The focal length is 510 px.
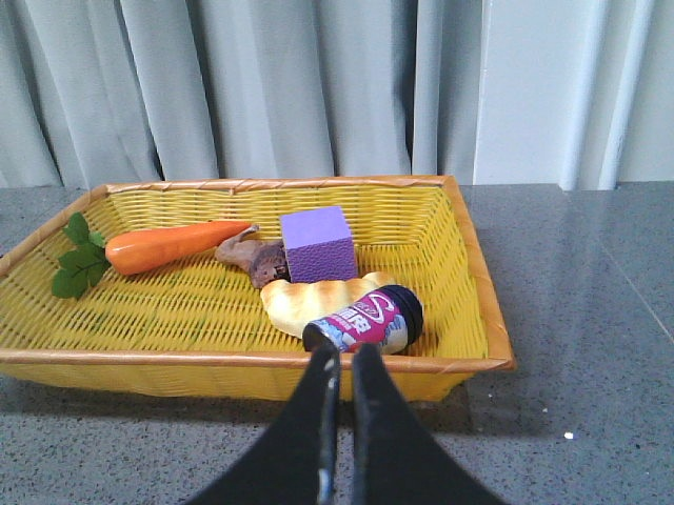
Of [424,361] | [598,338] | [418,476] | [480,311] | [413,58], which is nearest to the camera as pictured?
[418,476]

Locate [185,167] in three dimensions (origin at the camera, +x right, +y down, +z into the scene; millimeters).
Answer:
(-213, -101, 710)

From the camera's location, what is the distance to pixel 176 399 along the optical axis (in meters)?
0.378

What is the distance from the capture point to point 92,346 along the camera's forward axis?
16.52 inches

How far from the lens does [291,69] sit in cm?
63.8

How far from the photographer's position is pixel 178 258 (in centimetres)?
51.4

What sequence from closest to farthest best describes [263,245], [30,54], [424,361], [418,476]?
[418,476], [424,361], [263,245], [30,54]

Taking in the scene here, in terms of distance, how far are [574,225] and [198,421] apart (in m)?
0.452

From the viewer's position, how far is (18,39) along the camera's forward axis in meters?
0.670

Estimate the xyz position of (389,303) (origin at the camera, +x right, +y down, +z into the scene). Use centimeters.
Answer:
(3.4, 4.4, 36.8)

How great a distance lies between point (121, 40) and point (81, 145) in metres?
0.155

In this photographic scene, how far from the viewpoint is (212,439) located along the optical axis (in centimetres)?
34.6

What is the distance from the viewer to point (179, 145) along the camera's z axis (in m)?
0.691

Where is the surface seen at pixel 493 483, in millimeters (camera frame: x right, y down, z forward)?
(90, 143, 308)

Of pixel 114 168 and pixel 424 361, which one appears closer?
pixel 424 361

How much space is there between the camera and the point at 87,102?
0.655 metres

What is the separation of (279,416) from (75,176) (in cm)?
77.7

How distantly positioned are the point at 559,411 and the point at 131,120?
594 millimetres

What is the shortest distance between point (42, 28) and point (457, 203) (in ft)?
1.740

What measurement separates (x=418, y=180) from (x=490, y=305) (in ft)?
0.732

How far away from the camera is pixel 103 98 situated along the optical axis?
656mm

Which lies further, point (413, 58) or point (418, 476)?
point (413, 58)
